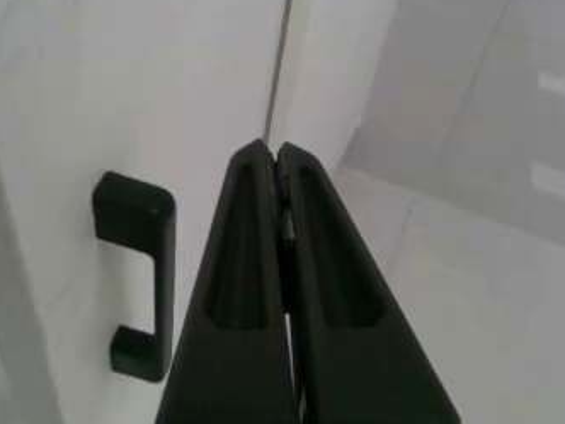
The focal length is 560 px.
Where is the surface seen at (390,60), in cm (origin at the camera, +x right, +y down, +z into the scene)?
(20.8, -29.5, 108.7)

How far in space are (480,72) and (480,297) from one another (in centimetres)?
41.0

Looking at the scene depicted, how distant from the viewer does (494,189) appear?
3.881ft

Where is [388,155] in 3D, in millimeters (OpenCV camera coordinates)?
(228, -122, 1228)

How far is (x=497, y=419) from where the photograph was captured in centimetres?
88.2

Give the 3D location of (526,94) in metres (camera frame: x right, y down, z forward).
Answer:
(0.441, -0.214, 1.036)

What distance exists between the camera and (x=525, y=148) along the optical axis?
3.620 ft

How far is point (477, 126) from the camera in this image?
3.647 ft

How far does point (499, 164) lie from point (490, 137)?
64 mm

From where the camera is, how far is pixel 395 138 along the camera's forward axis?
1200mm

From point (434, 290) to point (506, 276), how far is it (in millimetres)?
146

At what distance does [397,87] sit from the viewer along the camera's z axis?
3.680ft

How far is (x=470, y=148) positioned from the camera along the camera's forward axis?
3.759 ft

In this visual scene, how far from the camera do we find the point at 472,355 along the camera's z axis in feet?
3.132

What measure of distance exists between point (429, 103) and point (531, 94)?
0.181 metres

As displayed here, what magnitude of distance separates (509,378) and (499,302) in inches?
5.82

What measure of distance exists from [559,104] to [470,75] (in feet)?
0.525

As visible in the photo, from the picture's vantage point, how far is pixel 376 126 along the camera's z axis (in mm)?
1199
